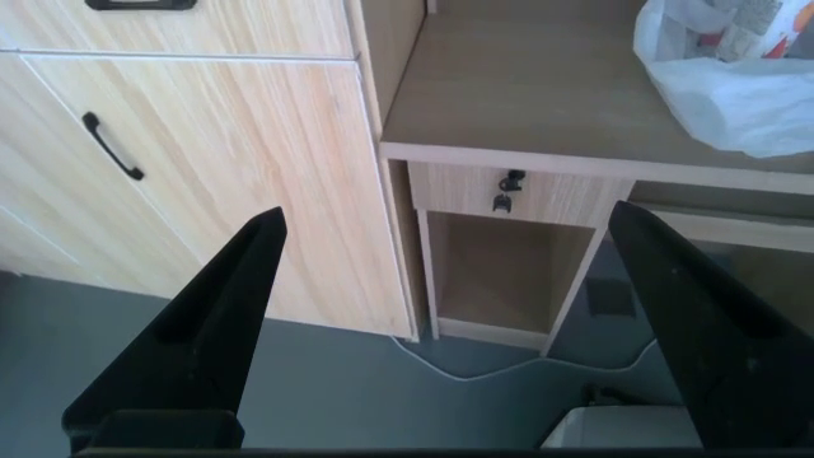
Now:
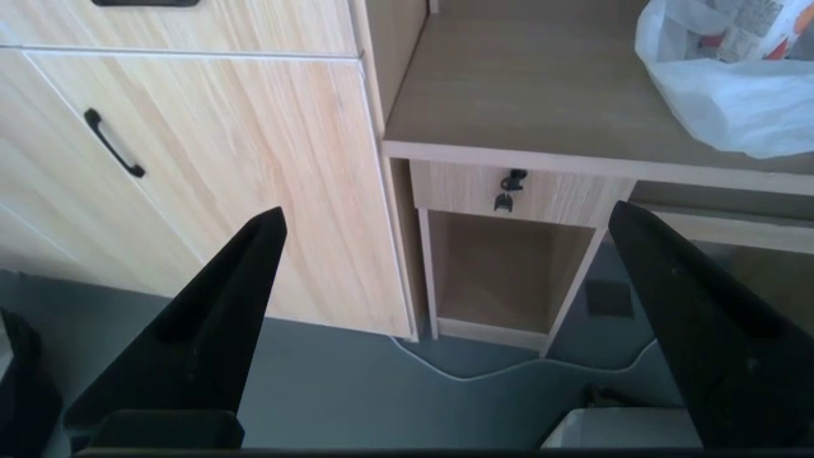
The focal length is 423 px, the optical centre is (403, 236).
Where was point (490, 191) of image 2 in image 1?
[488, 192]
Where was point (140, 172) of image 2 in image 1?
[139, 175]
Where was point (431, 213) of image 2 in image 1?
[430, 214]
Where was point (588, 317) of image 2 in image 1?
[589, 316]
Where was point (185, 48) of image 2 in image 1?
[181, 52]
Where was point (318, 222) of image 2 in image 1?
[317, 223]
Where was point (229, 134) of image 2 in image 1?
[227, 136]
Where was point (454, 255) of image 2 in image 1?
[454, 254]
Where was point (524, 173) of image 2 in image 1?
[522, 174]
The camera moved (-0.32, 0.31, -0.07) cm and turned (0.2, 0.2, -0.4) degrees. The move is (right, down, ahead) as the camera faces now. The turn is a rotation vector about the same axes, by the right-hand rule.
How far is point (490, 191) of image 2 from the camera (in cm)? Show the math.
Match in image 1: (488, 192)
Lens distortion: small
Without the rotation = (488, 192) rotated by (-0.2, -0.2, 0.4) degrees = (487, 194)
Parallax in x = 487 - 490 = -3 px, too small to triangulate
Estimated depth: about 50.2 cm
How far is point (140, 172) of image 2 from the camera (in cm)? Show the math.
Match in image 1: (139, 175)
Lens distortion: small
Without the rotation = (139, 175) rotated by (-0.2, -0.2, 0.4) degrees = (138, 175)
Parallax in y = 175 - 172 = 3 px, too small to triangulate
Estimated depth: about 58.2 cm
